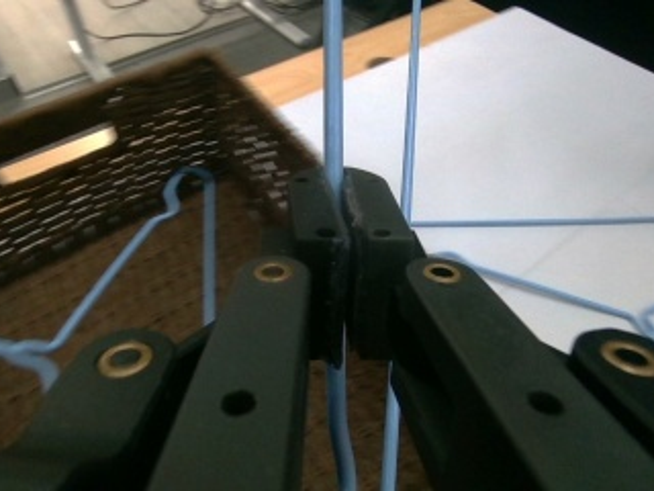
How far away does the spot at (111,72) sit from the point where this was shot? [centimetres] ~157.4 cm
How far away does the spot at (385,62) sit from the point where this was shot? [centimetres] ~58.8 cm
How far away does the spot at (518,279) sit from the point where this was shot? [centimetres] ~36.9 cm
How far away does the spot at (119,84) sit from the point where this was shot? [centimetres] ~29.8 cm
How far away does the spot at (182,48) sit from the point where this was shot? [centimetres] ~174.3 cm
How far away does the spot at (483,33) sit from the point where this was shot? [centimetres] ~61.4 cm
